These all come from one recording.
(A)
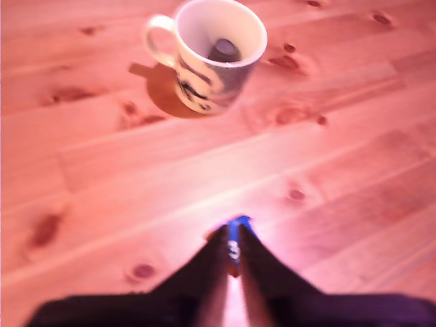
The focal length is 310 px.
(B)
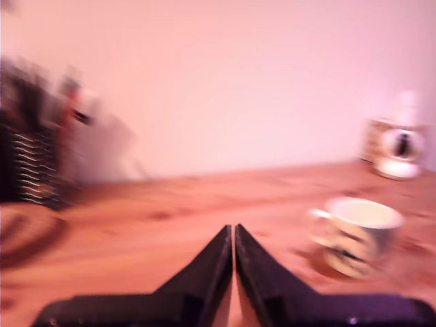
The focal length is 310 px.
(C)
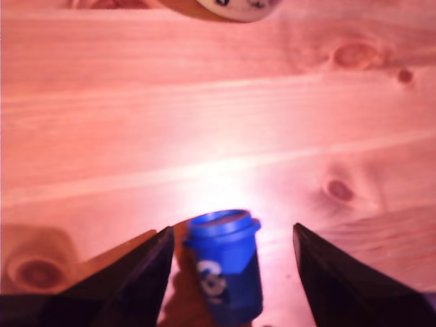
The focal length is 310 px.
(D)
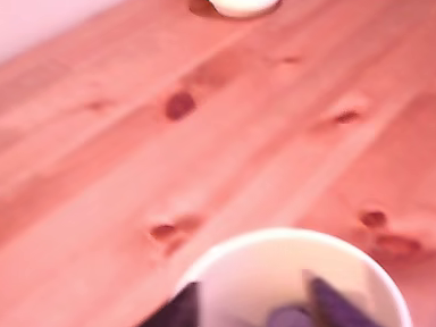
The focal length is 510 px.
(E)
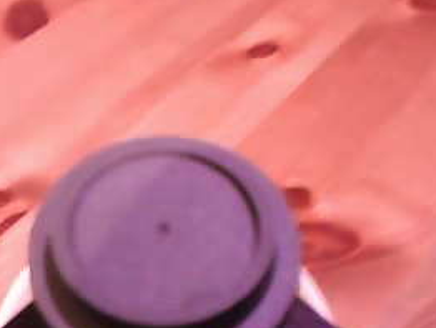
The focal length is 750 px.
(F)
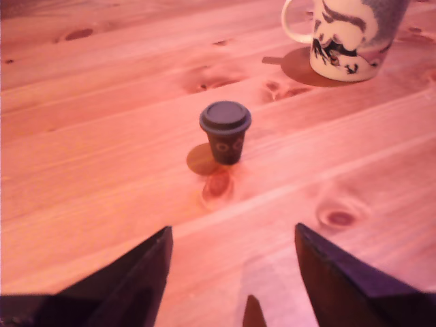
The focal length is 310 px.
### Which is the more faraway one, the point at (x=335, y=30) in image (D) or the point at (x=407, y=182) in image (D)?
point at (x=335, y=30) in image (D)

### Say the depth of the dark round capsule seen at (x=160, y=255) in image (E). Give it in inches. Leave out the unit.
3.7

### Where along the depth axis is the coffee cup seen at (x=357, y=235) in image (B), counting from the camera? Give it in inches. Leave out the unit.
15.1

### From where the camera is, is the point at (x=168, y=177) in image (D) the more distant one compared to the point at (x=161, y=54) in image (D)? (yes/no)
No.

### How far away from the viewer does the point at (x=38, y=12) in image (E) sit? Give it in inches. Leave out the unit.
16.7

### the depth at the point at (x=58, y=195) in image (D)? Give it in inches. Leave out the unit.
14.3

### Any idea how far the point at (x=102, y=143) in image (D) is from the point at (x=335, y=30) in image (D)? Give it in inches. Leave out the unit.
9.8

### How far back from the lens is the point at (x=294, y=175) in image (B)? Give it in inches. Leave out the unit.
30.6

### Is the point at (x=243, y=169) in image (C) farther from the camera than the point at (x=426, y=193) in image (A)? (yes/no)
No.

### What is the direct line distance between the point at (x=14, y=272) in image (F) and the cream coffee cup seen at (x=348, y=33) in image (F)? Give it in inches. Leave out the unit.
12.2

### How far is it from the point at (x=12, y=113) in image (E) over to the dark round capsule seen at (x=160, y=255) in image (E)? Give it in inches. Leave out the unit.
11.2

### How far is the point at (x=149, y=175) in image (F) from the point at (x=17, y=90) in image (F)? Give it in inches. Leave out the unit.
8.0

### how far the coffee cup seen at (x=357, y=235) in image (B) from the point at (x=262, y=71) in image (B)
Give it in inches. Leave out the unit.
19.1

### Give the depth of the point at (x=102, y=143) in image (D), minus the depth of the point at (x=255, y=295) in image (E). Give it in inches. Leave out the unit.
12.3

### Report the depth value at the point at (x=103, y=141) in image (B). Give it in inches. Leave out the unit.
27.6

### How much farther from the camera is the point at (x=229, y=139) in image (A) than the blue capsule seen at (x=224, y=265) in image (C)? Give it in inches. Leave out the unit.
7.7

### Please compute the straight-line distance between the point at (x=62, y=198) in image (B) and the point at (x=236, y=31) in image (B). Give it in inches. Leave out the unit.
20.1

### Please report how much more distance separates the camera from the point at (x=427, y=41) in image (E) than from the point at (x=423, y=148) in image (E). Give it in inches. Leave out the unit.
2.4

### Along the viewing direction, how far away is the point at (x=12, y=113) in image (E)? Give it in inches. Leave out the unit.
14.1

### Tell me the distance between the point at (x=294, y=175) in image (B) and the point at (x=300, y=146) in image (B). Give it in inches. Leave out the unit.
5.0

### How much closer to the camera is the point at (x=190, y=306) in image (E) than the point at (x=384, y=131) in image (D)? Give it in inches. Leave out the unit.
11.1

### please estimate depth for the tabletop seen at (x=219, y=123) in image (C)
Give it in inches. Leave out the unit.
6.8

